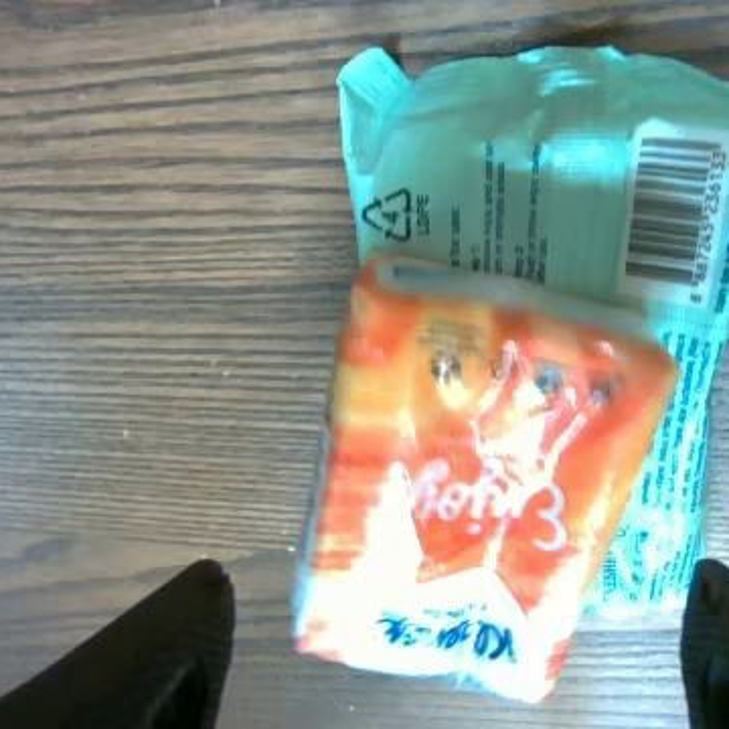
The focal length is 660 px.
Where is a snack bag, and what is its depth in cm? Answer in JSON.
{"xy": [503, 391], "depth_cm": 9.9}
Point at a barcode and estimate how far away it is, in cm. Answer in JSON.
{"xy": [675, 191], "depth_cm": 10.8}
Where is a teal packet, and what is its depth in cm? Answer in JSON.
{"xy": [565, 169], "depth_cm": 10.9}
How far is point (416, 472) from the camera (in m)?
0.106
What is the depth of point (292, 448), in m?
0.180
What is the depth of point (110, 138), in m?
0.142
